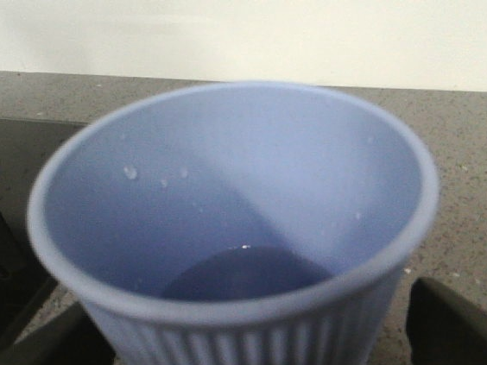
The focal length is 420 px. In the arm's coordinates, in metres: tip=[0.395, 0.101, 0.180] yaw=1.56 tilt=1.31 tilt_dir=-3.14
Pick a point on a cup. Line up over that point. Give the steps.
Cup: at (189, 174)
Going straight down, the gripper lands: below the picture
Gap right in the picture ≈ -0.023 m
Gap up in the picture ≈ 0.040 m
Picture right, in the arm's axes = (cos(yaw), sin(yaw)) = (cos(1.56), sin(1.56)) = (0.011, 1.000)
Picture up, in the arm's axes = (-sin(yaw), cos(yaw)) = (-1.000, 0.011)
Move = gap right × picture right + gap up × picture up = -0.023 × (0.011, 1.000) + 0.040 × (-1.000, 0.011) = (-0.040, -0.023) m
Goal = tip + move = (0.395, 0.101) + (-0.040, -0.023) = (0.355, 0.078) m
Length of the move = √((-0.040)² + (-0.023)²) = 0.046 m
Lined up already (within 0.02 m)? 0.046 ≥ 0.02, so no
